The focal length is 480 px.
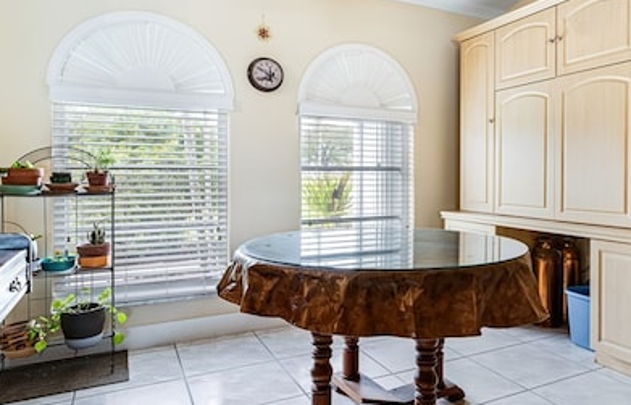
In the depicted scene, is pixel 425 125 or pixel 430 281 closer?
pixel 430 281

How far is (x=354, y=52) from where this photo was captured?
3838mm

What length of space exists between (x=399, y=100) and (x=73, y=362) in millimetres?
2942

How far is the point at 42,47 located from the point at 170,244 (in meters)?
1.39

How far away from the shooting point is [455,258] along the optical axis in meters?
1.71

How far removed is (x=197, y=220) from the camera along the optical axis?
3501 millimetres

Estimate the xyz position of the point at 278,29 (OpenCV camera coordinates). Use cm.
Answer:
(-25, -126, 360)

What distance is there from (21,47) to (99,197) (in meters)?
0.96

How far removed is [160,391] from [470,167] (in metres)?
2.75

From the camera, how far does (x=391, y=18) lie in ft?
12.9

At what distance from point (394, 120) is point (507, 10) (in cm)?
152

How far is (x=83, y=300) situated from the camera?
10.7 feet

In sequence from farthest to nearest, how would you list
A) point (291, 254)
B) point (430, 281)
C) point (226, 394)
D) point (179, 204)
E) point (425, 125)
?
point (425, 125)
point (179, 204)
point (226, 394)
point (291, 254)
point (430, 281)

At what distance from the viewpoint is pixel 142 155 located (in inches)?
132

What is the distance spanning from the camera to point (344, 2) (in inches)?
149

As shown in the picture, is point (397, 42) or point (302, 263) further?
point (397, 42)

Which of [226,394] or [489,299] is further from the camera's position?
[226,394]

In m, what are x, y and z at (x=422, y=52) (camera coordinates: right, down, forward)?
(0.93, -1.30, 4.08)

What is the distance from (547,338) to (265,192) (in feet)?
7.53

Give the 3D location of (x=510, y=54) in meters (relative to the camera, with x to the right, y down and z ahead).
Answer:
(1.48, -1.12, 3.46)

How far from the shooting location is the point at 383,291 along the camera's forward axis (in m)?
1.55

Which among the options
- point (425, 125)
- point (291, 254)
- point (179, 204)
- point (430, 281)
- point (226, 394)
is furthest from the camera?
point (425, 125)

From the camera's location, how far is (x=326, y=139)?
3824mm
